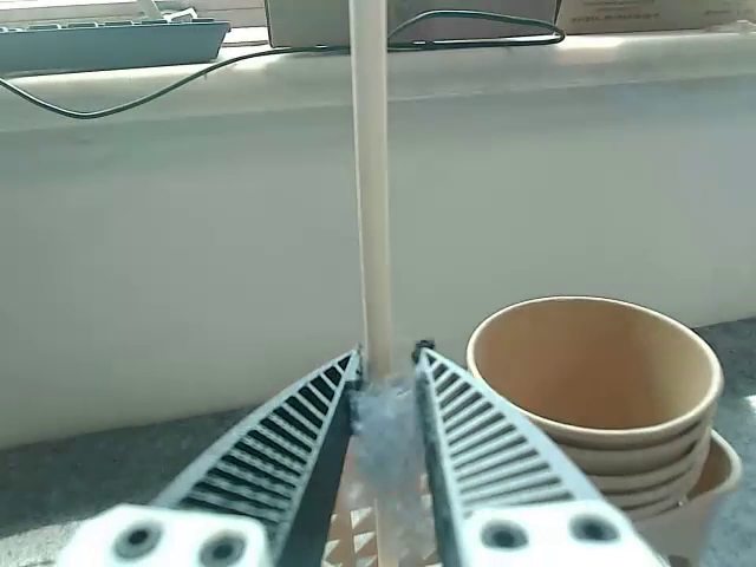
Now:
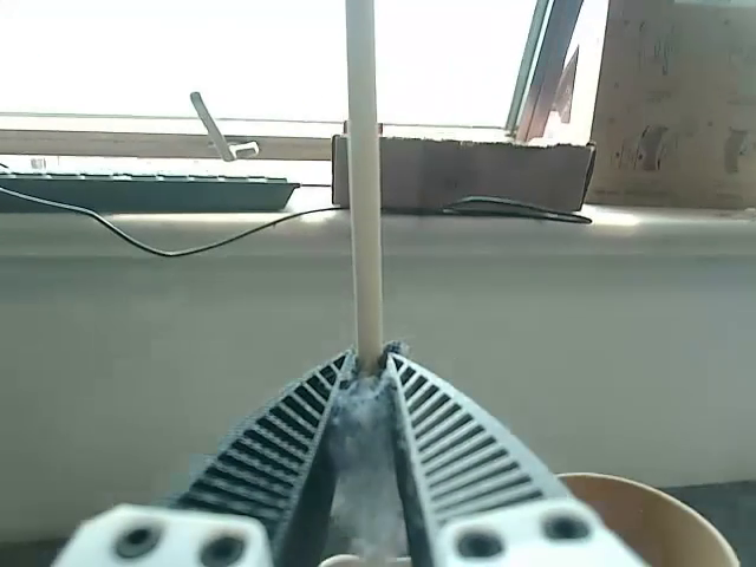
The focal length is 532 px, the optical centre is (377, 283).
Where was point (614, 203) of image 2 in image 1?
[592, 32]
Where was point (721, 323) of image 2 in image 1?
[705, 157]
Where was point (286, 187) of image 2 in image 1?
[215, 28]
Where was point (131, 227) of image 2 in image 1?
[38, 87]
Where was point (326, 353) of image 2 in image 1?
[288, 224]
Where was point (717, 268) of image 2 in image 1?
[703, 96]
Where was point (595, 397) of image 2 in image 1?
[574, 248]
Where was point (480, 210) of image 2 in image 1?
[442, 41]
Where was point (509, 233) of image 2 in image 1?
[476, 66]
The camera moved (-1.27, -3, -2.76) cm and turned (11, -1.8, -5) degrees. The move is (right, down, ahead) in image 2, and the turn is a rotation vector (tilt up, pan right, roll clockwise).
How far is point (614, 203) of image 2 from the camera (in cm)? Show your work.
Same point in image 1: (592, 32)
Lens distortion: small
Without the rotation = (592, 32) rotated by (-11, 1.8, 5) degrees = (613, 164)
Shift in y = 164 - 203 = -39 px
Pixels from centre = 164 - 283 = -119 px
Depth = (focal length * move down - pixels from centre * move ahead) / shift = (532 * (-3) - (-119) * (-2.76)) / (-39) = (-1596 - 328.44) / (-39) = -1924.44 / (-39) = 49.3 cm
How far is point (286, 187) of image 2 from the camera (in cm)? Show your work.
Same point in image 1: (215, 28)
Lens distortion: small
Without the rotation = (215, 28) rotated by (-11, 1.8, 5) degrees = (260, 135)
Shift in y = 135 - 187 = -52 px
Pixels from centre = 135 - 283 = -148 px
Depth = (focal length * move down - pixels from centre * move ahead) / shift = (532 * (-3) - (-148) * (-2.76)) / (-52) = (-1596 - 408.48) / (-52) = -2004.48 / (-52) = 38.5 cm
